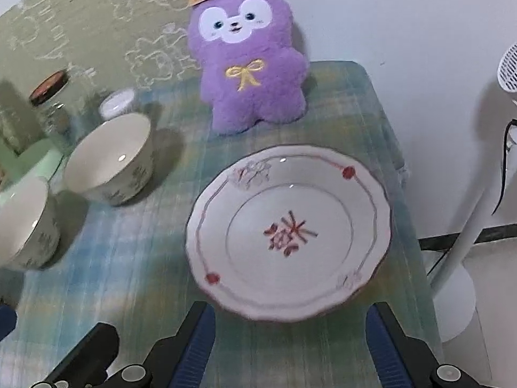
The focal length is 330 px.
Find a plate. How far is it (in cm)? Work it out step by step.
Pixel: (290, 231)
Endpoints: (191, 269), (385, 196)
Size in pixels = sqrt((385 - 191)**2 + (269 - 196)**2) = 207 px
True size ~ 17.2 cm
Distance from the camera = focal length * true size / size in pixels = 330 * 17.2 / 207 = 27.4 cm
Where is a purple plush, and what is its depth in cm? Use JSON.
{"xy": [239, 31], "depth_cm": 33.2}
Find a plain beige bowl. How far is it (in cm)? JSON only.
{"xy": [109, 166], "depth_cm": 36.7}
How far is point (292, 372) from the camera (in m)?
0.232
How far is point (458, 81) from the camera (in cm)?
49.8
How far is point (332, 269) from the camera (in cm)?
27.0
